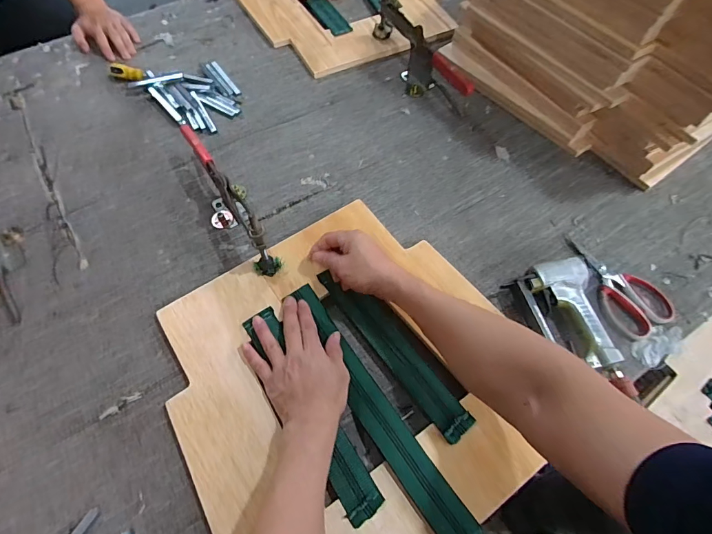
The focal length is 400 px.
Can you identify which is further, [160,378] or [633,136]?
[633,136]

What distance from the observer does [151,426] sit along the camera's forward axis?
52.8 centimetres

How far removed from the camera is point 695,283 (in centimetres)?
62.8

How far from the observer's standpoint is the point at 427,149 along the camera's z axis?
2.499 feet

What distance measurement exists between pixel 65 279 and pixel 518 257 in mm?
724

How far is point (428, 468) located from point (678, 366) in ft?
2.52

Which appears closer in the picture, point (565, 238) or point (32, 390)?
point (32, 390)

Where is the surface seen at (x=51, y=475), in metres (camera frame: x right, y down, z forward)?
(-0.381, 0.261, 0.499)

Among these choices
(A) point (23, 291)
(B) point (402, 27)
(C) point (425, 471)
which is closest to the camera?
(C) point (425, 471)

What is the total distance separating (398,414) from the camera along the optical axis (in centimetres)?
52.8

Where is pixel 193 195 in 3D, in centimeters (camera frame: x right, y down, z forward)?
(-28.6, -12.5, 70.1)

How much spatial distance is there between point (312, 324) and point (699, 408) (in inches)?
35.09

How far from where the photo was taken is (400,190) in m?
0.71

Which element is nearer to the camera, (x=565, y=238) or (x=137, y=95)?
(x=565, y=238)

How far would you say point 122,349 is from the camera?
1.896 ft

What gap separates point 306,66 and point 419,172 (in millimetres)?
357

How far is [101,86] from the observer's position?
822 millimetres

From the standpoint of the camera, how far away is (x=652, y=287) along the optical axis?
24.48 inches

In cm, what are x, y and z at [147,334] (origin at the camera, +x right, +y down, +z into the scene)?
(-30.9, 9.9, 58.8)

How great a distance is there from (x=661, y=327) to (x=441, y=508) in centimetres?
42.3

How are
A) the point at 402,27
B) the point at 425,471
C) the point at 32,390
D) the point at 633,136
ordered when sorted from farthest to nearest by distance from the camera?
the point at 402,27 > the point at 633,136 > the point at 32,390 > the point at 425,471

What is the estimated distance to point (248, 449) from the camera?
50.3 cm

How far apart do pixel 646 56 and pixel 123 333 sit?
2.919 ft
